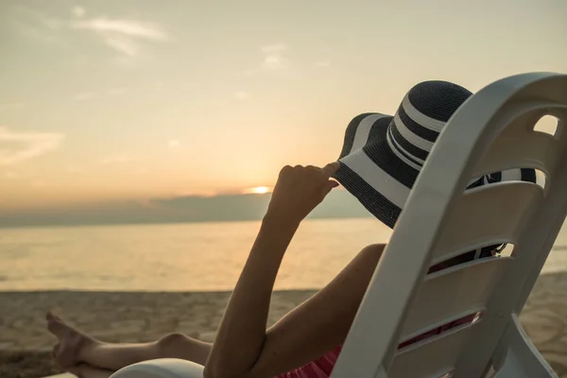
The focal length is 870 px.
Q1. How far off is the black and white striped hat seen at <402, 149> from whoever took this picture?
A. 3 feet
B. 10 feet
C. 17 feet
D. 5 feet
A1. D

